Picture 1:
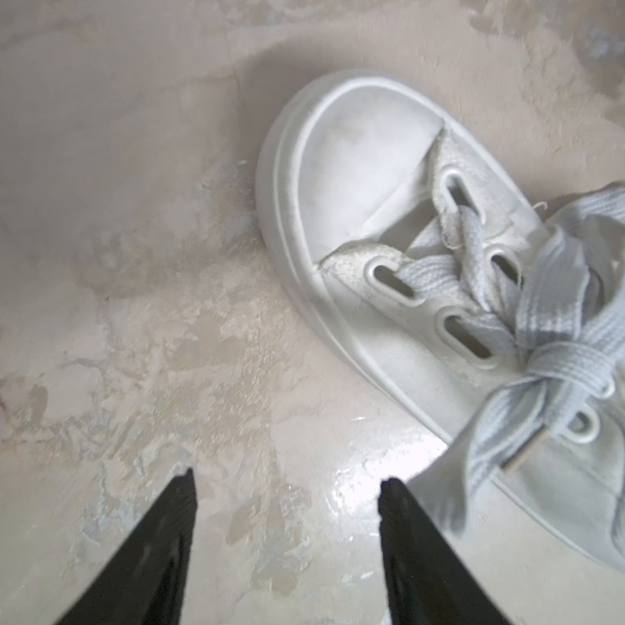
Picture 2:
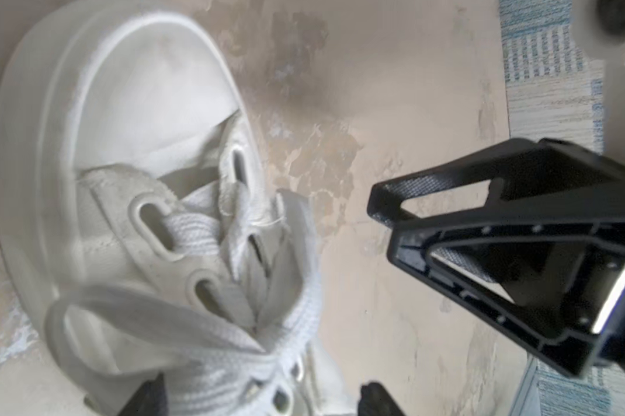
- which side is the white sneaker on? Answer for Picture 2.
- left
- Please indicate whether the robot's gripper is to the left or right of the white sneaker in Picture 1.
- left
